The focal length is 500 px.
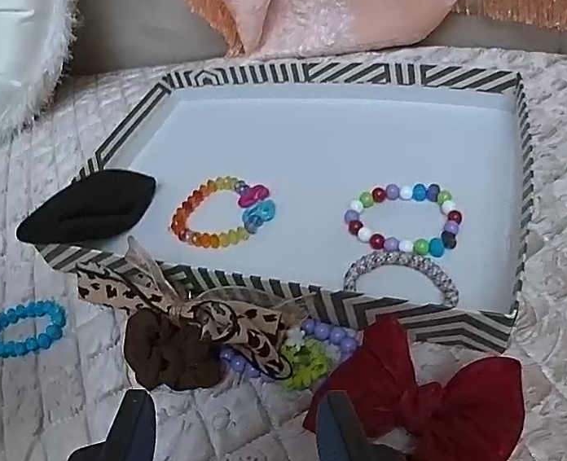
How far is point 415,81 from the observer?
38.7 cm

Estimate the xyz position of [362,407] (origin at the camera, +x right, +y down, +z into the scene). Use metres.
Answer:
(0.038, 0.080, 0.218)

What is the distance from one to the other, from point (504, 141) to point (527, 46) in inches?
6.62

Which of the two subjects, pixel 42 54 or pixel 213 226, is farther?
pixel 42 54

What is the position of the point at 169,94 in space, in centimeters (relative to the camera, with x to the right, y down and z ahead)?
(-11.1, -13.7, 47.8)

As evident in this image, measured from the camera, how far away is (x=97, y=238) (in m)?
0.346

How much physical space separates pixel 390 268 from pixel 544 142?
17.3 cm

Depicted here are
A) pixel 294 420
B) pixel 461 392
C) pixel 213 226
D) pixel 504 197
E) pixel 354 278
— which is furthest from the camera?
pixel 213 226

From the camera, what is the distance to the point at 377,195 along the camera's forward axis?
0.326 metres

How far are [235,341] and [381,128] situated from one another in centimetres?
22.3

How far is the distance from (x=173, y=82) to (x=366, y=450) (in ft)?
1.459

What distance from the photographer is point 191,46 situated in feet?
2.014

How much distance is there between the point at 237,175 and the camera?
1.257 ft

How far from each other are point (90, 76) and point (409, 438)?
0.647m

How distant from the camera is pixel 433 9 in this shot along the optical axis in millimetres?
432

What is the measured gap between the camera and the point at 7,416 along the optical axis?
268 millimetres

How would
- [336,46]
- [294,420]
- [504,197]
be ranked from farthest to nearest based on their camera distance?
[336,46], [504,197], [294,420]

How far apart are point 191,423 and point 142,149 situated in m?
0.280

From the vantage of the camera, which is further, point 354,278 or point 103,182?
point 103,182

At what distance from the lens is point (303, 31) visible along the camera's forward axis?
50.9 centimetres

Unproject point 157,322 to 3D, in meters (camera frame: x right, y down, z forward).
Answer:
(-0.066, 0.048, 0.256)

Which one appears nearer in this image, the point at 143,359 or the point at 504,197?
the point at 143,359

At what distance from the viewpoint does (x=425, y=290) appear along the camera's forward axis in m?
0.274
